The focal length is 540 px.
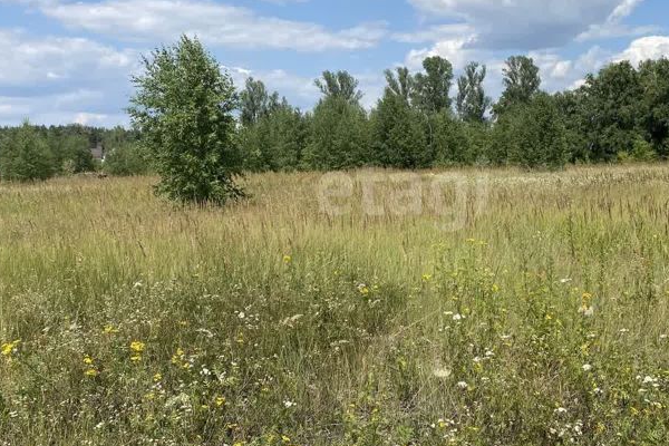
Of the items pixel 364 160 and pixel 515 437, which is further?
pixel 364 160

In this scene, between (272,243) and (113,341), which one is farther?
(272,243)

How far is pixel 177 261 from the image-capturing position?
17.4ft

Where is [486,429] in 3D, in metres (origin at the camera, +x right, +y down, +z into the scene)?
(0.78, 1.04, 2.69)

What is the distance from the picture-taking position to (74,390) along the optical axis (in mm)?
3321

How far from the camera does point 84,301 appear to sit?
15.4 feet

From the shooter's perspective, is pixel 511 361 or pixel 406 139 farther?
pixel 406 139

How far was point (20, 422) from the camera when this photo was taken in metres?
2.96

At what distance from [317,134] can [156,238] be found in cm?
3276

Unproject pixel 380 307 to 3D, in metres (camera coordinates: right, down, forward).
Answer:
(0.37, 0.65, 4.19)

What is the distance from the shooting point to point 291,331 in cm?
386

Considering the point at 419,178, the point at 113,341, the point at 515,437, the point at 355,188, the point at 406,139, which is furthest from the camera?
the point at 406,139

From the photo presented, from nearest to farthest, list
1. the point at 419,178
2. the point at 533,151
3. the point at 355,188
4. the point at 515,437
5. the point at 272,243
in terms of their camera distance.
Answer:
the point at 515,437
the point at 272,243
the point at 355,188
the point at 419,178
the point at 533,151

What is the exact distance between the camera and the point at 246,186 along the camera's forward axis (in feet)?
57.0

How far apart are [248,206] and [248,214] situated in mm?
2116

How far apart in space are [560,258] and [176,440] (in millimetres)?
3871

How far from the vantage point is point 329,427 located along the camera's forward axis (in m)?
2.97

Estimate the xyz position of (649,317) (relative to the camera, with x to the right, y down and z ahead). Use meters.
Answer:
(2.19, 0.66, 3.51)

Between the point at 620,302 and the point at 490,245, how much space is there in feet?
5.76

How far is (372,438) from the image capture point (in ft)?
8.25

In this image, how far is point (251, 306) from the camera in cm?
409

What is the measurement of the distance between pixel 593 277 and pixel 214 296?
3091 millimetres

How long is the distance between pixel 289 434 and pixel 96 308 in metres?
2.36
